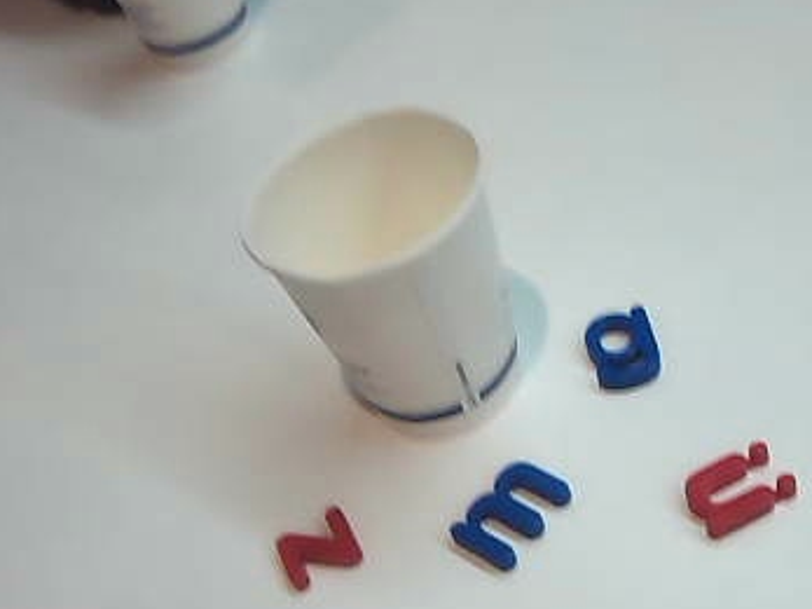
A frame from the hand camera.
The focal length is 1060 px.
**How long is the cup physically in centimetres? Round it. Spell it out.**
nine centimetres

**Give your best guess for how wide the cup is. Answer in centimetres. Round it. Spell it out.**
six centimetres

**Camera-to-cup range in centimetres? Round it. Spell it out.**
twenty-eight centimetres

